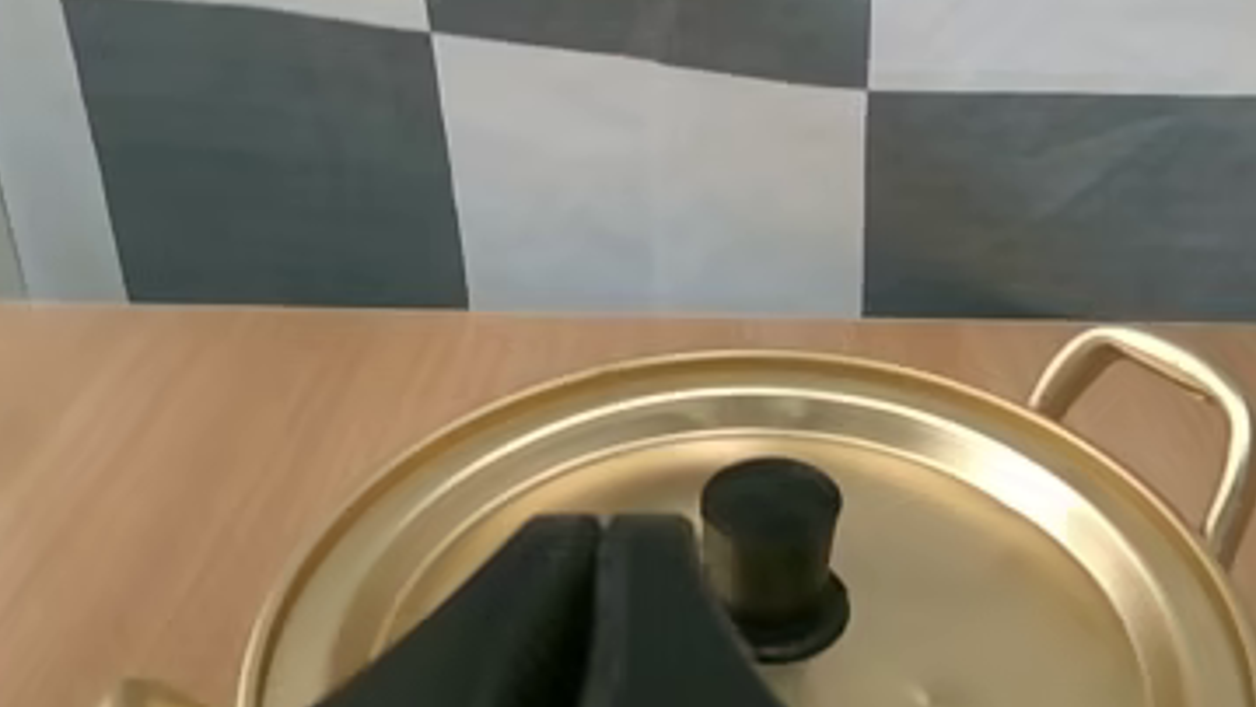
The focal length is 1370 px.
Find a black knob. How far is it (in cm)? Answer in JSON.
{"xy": [767, 554], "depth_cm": 21.6}
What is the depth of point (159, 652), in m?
0.324
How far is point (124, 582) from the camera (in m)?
0.347
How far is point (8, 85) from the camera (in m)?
0.535
